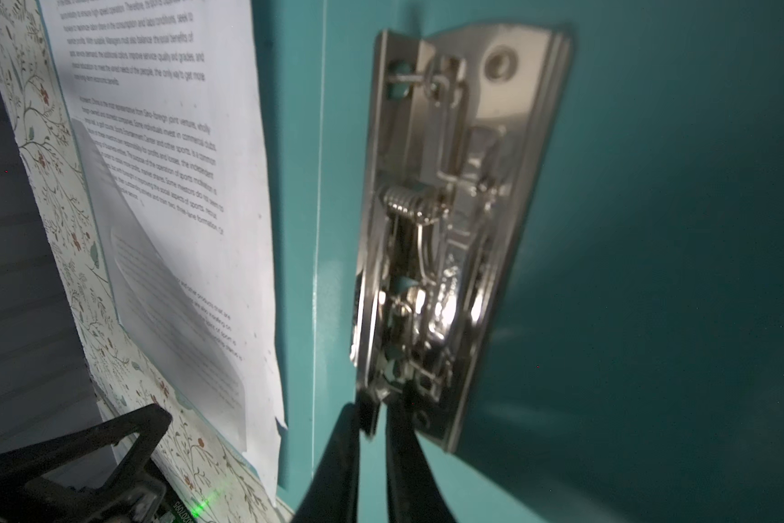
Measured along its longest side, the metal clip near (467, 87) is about 85 millimetres.
